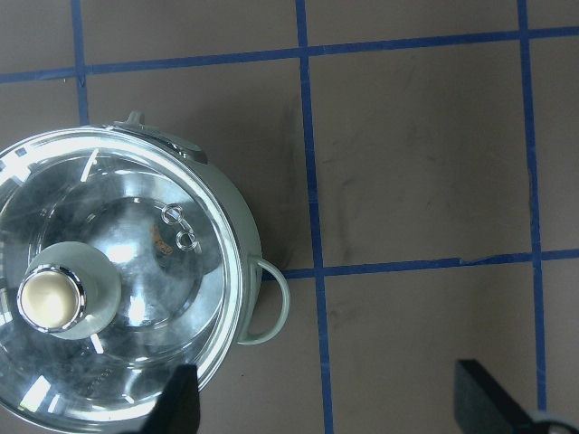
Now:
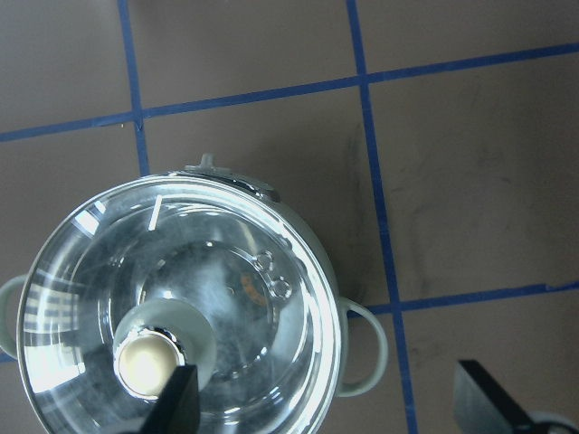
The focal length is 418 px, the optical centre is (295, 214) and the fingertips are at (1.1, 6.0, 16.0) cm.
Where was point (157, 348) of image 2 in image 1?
[60, 286]
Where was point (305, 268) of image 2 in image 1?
[218, 228]
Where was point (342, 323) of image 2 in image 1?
[249, 279]
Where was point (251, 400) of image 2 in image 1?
[162, 353]
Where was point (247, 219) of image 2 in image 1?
[167, 176]
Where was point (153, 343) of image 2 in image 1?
[57, 280]
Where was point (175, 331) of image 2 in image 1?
[80, 272]
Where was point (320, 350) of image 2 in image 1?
[226, 303]
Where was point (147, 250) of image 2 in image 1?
[78, 202]
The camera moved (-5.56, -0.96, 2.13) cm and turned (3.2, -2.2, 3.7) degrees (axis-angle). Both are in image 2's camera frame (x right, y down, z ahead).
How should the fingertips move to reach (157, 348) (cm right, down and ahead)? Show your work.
Same point in image 1: (60, 286)
Lens distortion: small
With the camera's turn undone = (60, 286) rotated by (-3.2, 2.2, -3.7) degrees = (84, 323)
Parallax in x = 84 - 157 = -73 px
Pixels from centre = 84 - 295 = -211 px
Depth = (focal length * move right - pixels from centre * move ahead) / parallax = (418 * (-5.56) - (-211) * 2.13) / (-73) = (-2324.08 - (-449.43)) / (-73) = -1874.65 / (-73) = 25.7 cm
Right of the camera = (x - centre x) * depth / focal length = (157 - 295) * 25.7 / 418 = -8.5 cm
Down from the camera = (y - centre y) * depth / focal length = (348 - 214) * 25.7 / 418 = 8.2 cm
Offset = (right, down, depth) - fingertips = (-8.5, 8.2, 25.7) - (1.1, 6.0, 16.0) = (-9.6, 2.2, 9.7) cm
Between the fingers? no
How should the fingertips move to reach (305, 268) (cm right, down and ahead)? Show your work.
Same point in image 1: (218, 228)
Lens distortion: small
With the camera's turn undone = (218, 228) rotated by (-3.2, 2.2, -3.7) degrees = (236, 256)
Parallax in x = 236 - 305 = -69 px
Pixels from centre = 236 - 295 = -59 px
Depth = (focal length * move right - pixels from centre * move ahead) / parallax = (418 * (-5.56) - (-59) * 2.13) / (-69) = (-2324.08 - (-125.67)) / (-69) = -2198.41 / (-69) = 31.9 cm
Right of the camera = (x - centre x) * depth / focal length = (305 - 295) * 31.9 / 418 = 0.8 cm
Down from the camera = (y - centre y) * depth / focal length = (268 - 214) * 31.9 / 418 = 4.1 cm
Offset = (right, down, depth) - fingertips = (0.8, 4.1, 31.9) - (1.1, 6.0, 16.0) = (-0.3, -1.9, 15.9) cm
Between the fingers? no
